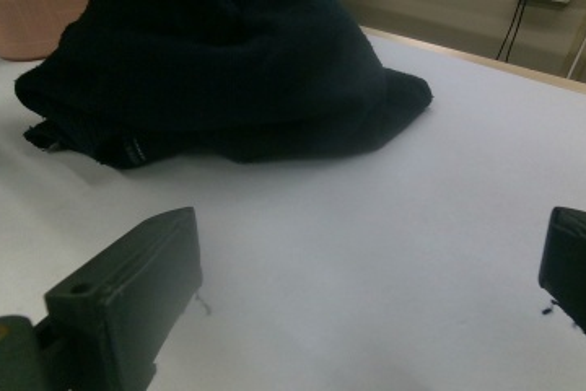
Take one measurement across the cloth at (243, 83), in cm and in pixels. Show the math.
Actual size ≈ 29.2 cm
Endpoints: (15, 83), (427, 83)
Size in pixels = 427 − 15 = 412 px
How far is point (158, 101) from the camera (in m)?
0.206
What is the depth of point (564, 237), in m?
0.082
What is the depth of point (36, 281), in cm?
15.9
